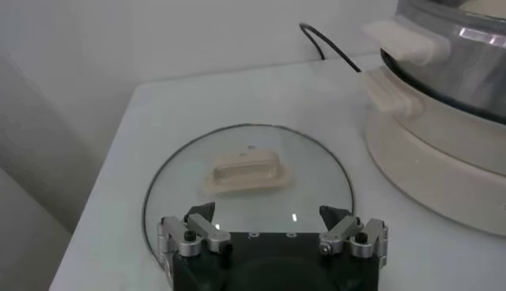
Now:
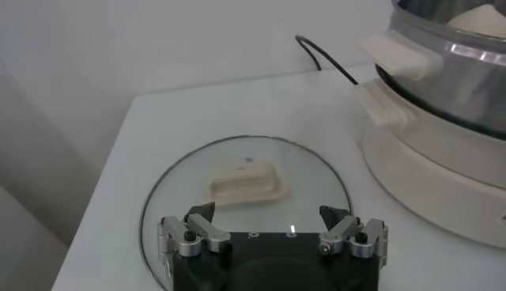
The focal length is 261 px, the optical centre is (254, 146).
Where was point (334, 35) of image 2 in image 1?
[339, 24]
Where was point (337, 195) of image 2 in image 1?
[340, 183]
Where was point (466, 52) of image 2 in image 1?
[475, 36]
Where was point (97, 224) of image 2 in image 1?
[101, 210]
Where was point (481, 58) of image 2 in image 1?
[491, 42]
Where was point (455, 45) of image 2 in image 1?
[464, 29]
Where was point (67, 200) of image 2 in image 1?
[71, 188]
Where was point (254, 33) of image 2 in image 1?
[258, 21]
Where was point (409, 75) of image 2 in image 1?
[415, 60]
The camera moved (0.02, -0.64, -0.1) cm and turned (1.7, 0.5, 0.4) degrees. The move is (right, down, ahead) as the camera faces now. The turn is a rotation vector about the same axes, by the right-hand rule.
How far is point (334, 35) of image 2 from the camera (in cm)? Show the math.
In image 1: (339, 24)
Lens distortion: small
Without the rotation = (339, 24) rotated by (-1.7, -0.5, -0.4) degrees = (335, 33)
Disparity in y = 33 - 35 = -2 px, too small to triangulate
Estimated depth ~ 59.2 cm
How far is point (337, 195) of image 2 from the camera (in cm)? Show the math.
In image 1: (340, 183)
Lens distortion: small
Without the rotation = (340, 183) rotated by (-1.7, -0.5, -0.4) degrees = (338, 190)
Disparity in y = 190 - 195 = -5 px, too small to triangulate
Estimated depth ~ 35.6 cm
